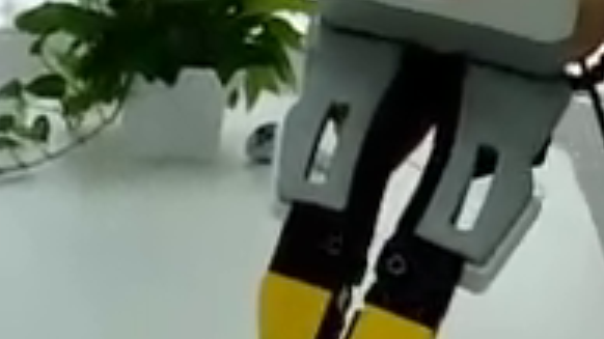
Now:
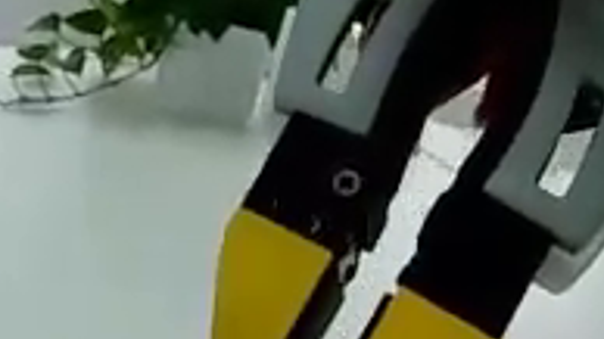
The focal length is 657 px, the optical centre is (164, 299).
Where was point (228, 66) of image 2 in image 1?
[187, 107]
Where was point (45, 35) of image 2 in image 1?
[9, 104]
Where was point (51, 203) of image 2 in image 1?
[34, 280]
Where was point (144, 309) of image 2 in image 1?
out of view
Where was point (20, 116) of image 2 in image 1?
out of view
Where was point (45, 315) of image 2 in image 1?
out of view
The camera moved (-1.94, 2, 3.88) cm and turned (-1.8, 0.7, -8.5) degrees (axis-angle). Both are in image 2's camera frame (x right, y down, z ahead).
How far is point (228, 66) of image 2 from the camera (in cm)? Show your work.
Same point in image 1: (187, 107)
Lens distortion: too large to triangulate
Depth: about 76.5 cm
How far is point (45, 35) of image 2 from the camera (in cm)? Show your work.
Same point in image 1: (9, 104)
Lens distortion: too large to triangulate
Depth: about 76.7 cm
